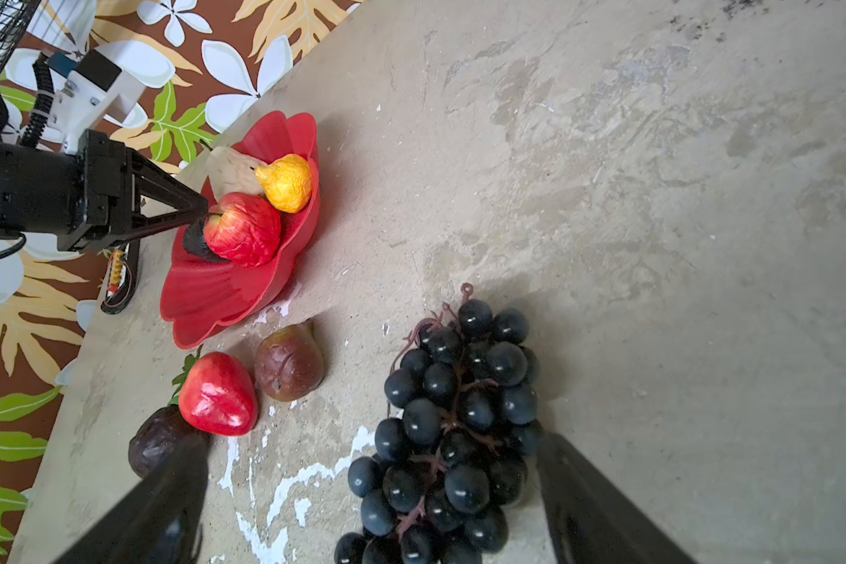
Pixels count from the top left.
**Question:** If the photo is flipped horizontally, on which side of the red apple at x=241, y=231 would the dark round fruit at x=465, y=479 appear: right or left?
[A] left
[B] right
**Answer:** [A] left

**Question:** From the middle of the image, which direction, right or left, should a sideways sweep go so that it reaches the border having never met the red apple?
[A] left
[B] right
**Answer:** [B] right

**Question:** If someone denied that the red apple is nearer the camera than the dark round fruit at x=465, y=479, would they be right or wrong?
[A] right
[B] wrong
**Answer:** [A] right

**Question:** If the image were wrongly displayed as its mirror image, which way would one look from the brown fruit at x=287, y=356 to find the dark round fruit at x=465, y=479, right or left?
[A] left
[B] right
**Answer:** [A] left

**Question:** For an observer way out past the brown fruit at x=287, y=356 and the dark round fruit at x=465, y=479, facing the camera, which would be the background object, the brown fruit at x=287, y=356 or the dark round fruit at x=465, y=479?
[A] the brown fruit
[B] the dark round fruit
**Answer:** [B] the dark round fruit

**Question:** To keep the brown fruit at x=287, y=356 in the shot while discarding one half, right or left, which half goes?
[A] right
[B] left
**Answer:** [A] right

